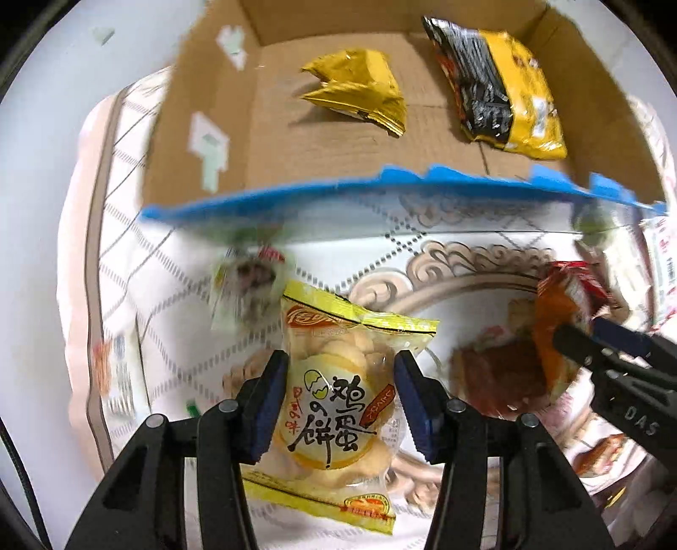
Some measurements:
> Please estimate how far the larger yellow-and-black bag located at <499, 88> lies from the yellow egg-biscuit packet located at <338, 380>.
a) 0.23 metres
b) 0.13 metres
a) 0.23 metres
> Find the depth of the larger yellow-and-black bag located at <499, 88>.
a) 0.07 metres
b) 0.46 metres
c) 0.13 metres
d) 0.25 metres
c) 0.13 metres
> camera to the yellow egg-biscuit packet located at <338, 380> distance pls
a) 0.10 metres
b) 0.20 metres
c) 0.14 metres
a) 0.10 metres
> how far away is the white cloth located at <127, 237> from the camera in this shot
a) 0.10 metres
b) 0.18 metres
c) 0.05 metres
d) 0.03 metres
b) 0.18 metres
> Roughly how far is the small gold packet located at <359, 95> from the cardboard box located at <203, 127> in the actual scene?
a) 0.34 metres
b) 0.11 metres
c) 0.19 metres
d) 0.06 metres
b) 0.11 metres
> Need depth of the small gold packet located at <359, 95> from the camera.
a) 0.07 metres
b) 0.05 metres
c) 0.10 metres
d) 0.15 metres
d) 0.15 metres
> The spot at pixel <227, 177> to the white cloth located at <127, 237>, how far?
a) 0.17 metres
b) 0.25 metres
c) 0.12 metres
c) 0.12 metres
> From the camera, how far is the cardboard box located at <203, 127>?
a) 0.06 metres
b) 0.29 metres
c) 0.13 metres
d) 0.03 metres
c) 0.13 metres
